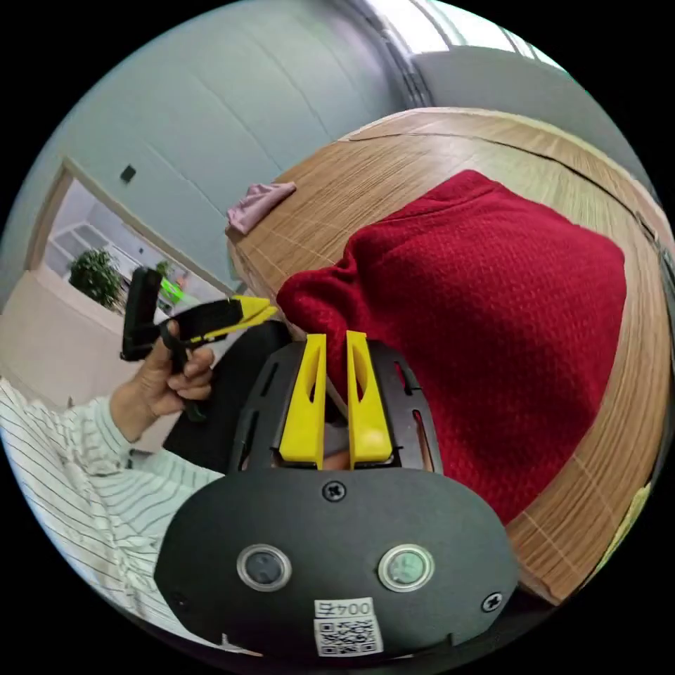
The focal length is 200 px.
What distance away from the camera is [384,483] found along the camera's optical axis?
4.6cm

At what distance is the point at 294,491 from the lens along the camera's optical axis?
4.4 cm

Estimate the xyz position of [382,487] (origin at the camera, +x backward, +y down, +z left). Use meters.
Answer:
(-0.045, 0.041, -0.012)

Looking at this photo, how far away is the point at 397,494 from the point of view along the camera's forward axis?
0.043 m

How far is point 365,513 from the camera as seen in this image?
3.9 cm

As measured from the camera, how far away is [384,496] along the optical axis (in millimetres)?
43

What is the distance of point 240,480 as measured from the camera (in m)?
0.045

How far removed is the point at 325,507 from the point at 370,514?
0.012 metres

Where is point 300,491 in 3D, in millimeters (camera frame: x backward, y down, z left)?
(-44, 41, 11)

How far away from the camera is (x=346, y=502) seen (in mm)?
42

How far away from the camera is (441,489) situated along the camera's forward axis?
43mm

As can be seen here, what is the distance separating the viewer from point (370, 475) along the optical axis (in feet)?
0.158

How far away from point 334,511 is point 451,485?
0.116 feet

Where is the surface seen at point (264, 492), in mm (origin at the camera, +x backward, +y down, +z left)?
(-43, 43, 21)
